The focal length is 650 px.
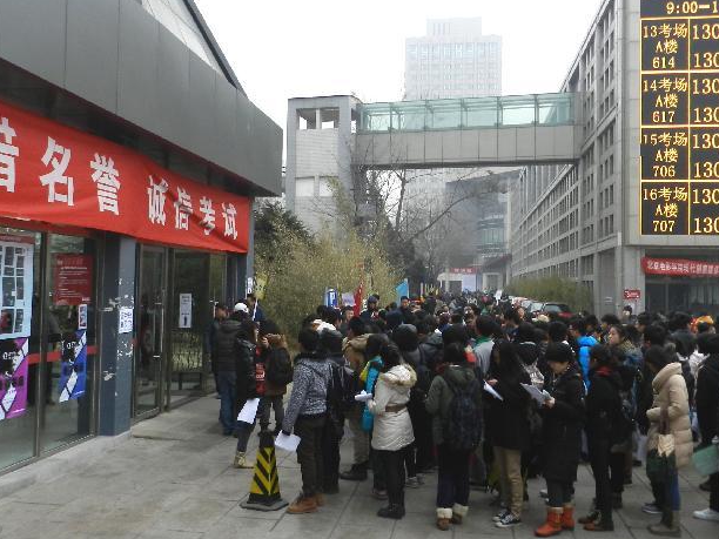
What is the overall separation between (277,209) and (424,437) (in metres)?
19.3

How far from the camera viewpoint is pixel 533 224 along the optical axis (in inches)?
3058

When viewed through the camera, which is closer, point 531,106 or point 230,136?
point 230,136

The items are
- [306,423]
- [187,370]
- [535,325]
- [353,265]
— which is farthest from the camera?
[353,265]

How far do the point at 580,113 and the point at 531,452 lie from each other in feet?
119

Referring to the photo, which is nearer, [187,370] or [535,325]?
[535,325]

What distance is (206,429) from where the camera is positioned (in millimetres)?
10200

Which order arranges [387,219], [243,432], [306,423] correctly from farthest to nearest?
[387,219] → [243,432] → [306,423]

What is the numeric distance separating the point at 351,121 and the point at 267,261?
17697mm

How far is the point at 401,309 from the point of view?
1128 cm

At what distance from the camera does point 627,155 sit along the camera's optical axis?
31.0 metres

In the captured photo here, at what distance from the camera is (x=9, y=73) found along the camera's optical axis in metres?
6.08

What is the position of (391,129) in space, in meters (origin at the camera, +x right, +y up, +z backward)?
(1.86, 8.07, -37.33)

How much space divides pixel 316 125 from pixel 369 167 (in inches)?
180

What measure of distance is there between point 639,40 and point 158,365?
1070 inches

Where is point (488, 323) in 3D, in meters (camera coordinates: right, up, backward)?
(1.50, -0.63, -7.66)

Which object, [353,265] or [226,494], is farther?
[353,265]

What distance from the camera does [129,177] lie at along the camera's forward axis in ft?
29.4

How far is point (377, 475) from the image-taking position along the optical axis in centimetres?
716

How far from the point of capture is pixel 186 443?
366 inches

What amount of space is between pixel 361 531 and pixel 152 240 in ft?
18.5

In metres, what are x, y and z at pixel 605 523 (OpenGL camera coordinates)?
(2.31, -2.38, -6.20)

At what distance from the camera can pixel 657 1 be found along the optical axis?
29.1 metres
